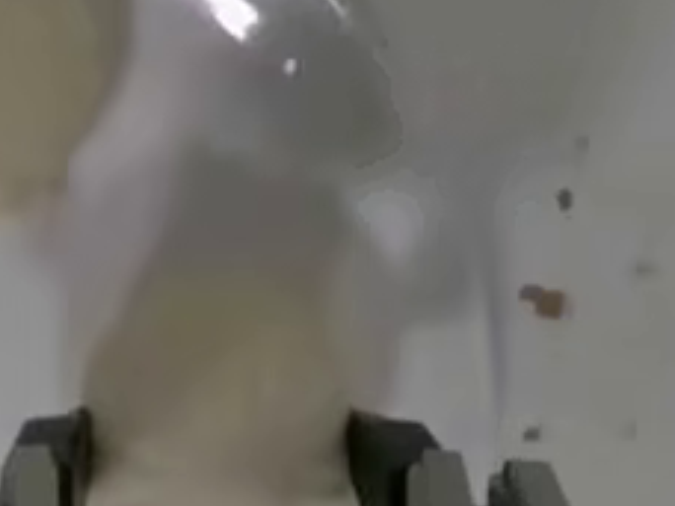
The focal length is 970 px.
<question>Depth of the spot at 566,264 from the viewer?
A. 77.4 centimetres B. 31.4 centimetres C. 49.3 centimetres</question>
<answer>B. 31.4 centimetres</answer>
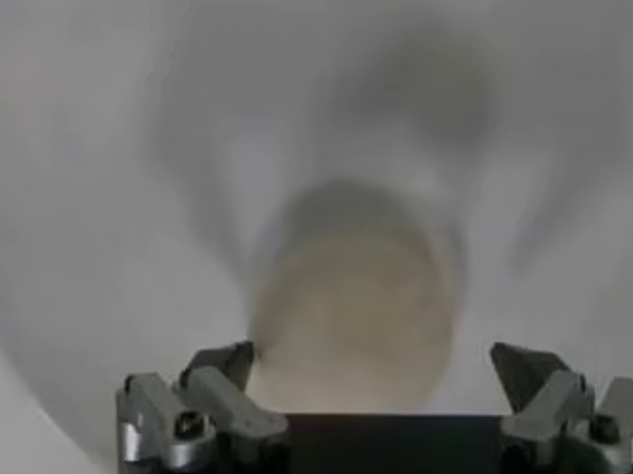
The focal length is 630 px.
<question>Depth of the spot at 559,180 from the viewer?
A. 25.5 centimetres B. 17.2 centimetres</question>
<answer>A. 25.5 centimetres</answer>
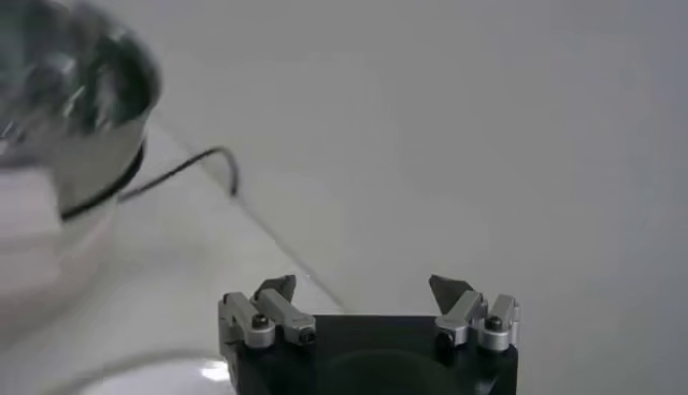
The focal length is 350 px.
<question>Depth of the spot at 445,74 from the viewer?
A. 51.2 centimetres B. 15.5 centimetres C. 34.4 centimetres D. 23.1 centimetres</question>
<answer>C. 34.4 centimetres</answer>
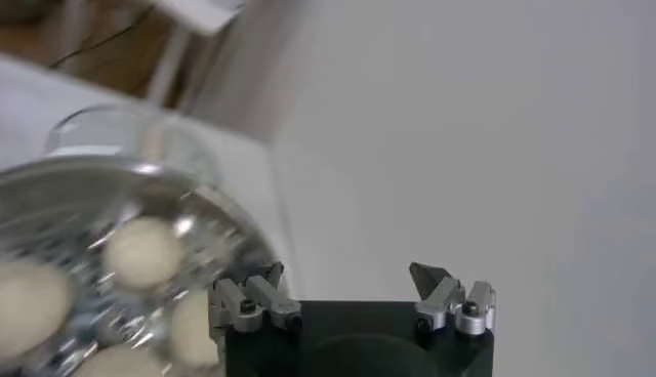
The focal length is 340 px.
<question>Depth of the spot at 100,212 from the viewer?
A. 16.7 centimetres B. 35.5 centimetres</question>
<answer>B. 35.5 centimetres</answer>
